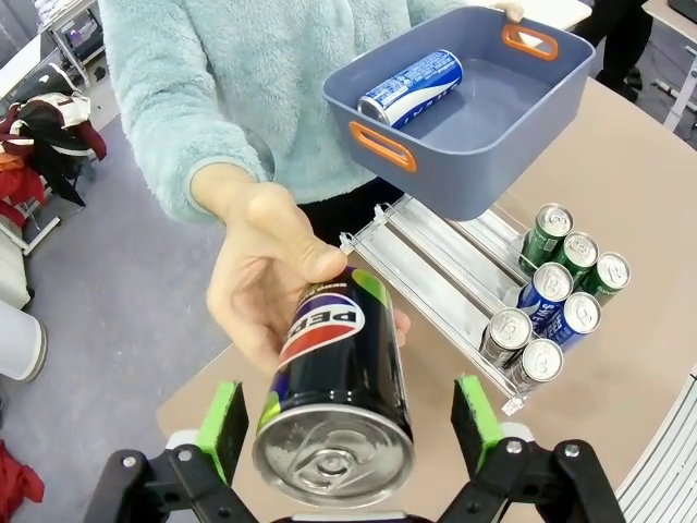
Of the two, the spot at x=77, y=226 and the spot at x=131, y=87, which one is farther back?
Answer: The spot at x=77, y=226.
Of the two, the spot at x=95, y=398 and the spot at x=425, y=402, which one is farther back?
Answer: The spot at x=95, y=398.
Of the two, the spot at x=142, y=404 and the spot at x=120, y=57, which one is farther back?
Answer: The spot at x=142, y=404.
